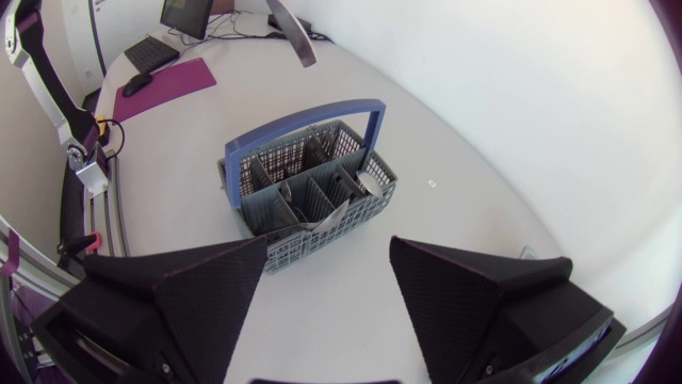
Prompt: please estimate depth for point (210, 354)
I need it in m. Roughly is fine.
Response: 0.05 meters

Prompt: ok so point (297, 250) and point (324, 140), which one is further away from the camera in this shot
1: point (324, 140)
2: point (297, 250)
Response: 1

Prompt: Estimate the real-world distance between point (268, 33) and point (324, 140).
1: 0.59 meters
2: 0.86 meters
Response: 2

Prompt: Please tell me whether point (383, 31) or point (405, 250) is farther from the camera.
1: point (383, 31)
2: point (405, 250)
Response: 1

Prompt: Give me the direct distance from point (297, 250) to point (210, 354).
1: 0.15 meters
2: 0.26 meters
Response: 2

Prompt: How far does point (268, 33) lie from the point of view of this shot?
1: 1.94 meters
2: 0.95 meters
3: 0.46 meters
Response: 2

